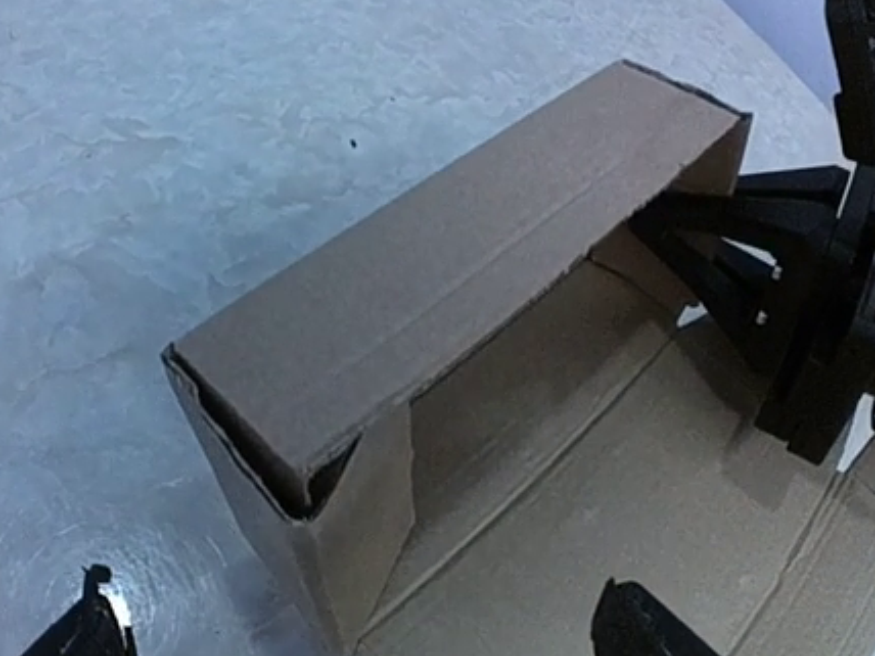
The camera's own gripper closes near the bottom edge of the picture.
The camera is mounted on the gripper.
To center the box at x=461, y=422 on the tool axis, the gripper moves 3.6 cm right and 6.1 cm down.
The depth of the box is 23.4 cm.
